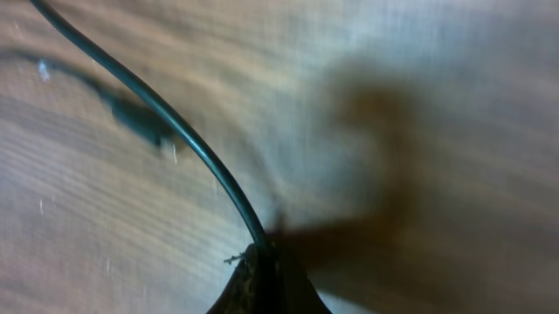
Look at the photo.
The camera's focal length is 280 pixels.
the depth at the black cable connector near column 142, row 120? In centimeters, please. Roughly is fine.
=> ~10 cm
